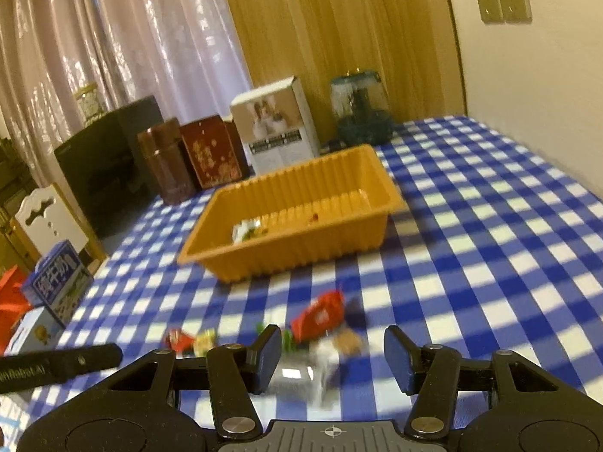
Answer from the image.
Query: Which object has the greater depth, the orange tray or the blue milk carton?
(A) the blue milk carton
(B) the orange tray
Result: A
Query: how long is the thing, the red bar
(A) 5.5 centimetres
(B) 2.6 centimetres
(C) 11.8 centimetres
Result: A
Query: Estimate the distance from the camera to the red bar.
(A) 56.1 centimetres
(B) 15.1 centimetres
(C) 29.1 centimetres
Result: C
